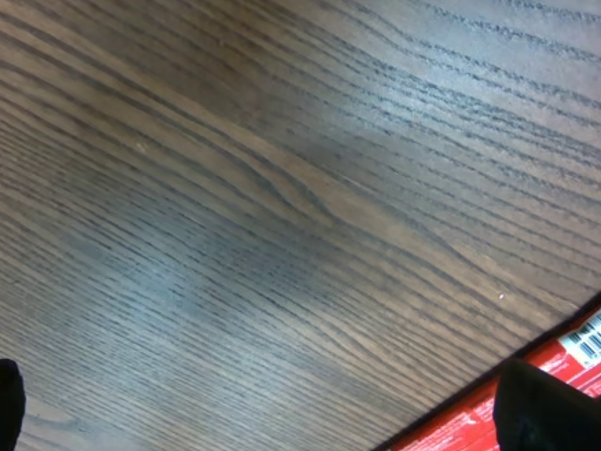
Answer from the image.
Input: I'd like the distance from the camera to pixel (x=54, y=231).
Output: about 169 mm
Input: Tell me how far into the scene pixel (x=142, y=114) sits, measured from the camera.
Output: about 154 mm
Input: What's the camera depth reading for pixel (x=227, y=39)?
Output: about 147 mm
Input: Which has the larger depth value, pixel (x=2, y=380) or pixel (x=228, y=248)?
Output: pixel (x=228, y=248)
